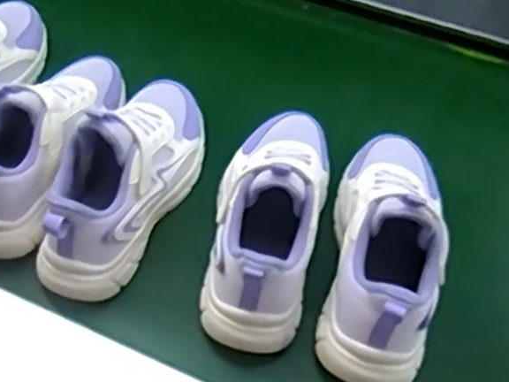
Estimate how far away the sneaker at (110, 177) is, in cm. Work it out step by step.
Edge pixels: (182, 84), (45, 287)
Actual span across the view ≈ 22.6 cm
Span in pixels = √((182 − 45)² + (287 − 84)²) = 245 px
Focal length ≈ 700 px
Distance = focal length × actual span ÷ span in pixels = 700 × 22.6 ÷ 245 = 64.6 cm
